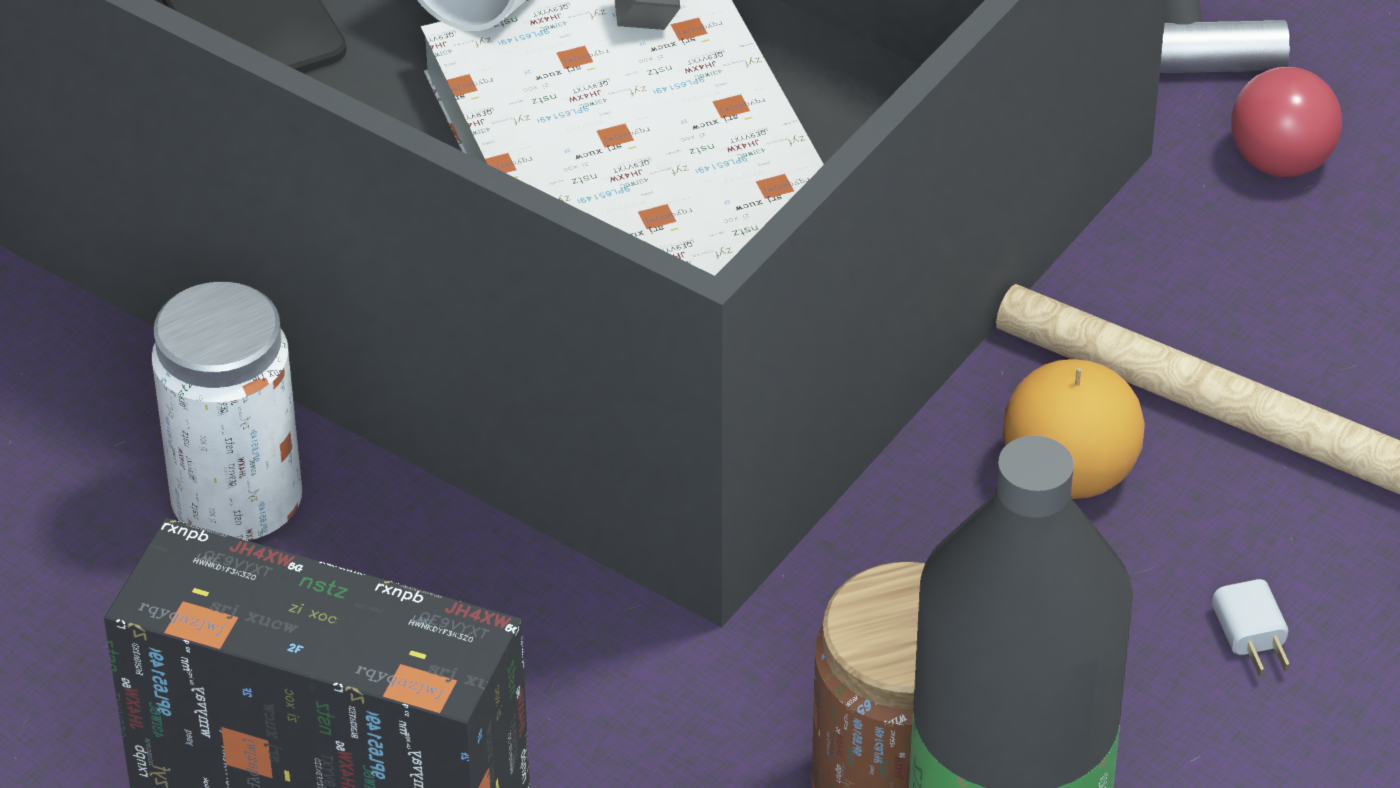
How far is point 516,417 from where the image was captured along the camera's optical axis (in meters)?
2.101

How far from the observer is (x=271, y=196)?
210.9 cm

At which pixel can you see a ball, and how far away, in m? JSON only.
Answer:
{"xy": [1286, 122], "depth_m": 2.280}

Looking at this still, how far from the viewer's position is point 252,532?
213.6 cm

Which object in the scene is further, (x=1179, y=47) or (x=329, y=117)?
(x=1179, y=47)

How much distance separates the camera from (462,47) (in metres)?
2.340

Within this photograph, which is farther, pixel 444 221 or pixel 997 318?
pixel 997 318

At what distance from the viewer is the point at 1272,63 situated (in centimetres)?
236.4

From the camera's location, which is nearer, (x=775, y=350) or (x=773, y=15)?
(x=775, y=350)

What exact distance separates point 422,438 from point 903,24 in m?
0.388

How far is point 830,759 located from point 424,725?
9.86 inches

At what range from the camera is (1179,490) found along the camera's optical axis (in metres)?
2.169

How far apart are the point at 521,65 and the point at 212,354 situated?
338 mm

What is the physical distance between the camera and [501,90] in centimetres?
231.7

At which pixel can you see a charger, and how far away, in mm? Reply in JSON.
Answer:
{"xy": [1251, 620], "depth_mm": 2089}

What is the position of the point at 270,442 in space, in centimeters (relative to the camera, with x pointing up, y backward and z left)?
(-2.3, -210.1, 20.5)

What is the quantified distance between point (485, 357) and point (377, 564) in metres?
0.125

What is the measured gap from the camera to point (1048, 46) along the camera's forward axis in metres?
2.144

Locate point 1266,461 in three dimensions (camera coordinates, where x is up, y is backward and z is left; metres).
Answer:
(-0.033, -2.182, -0.281)
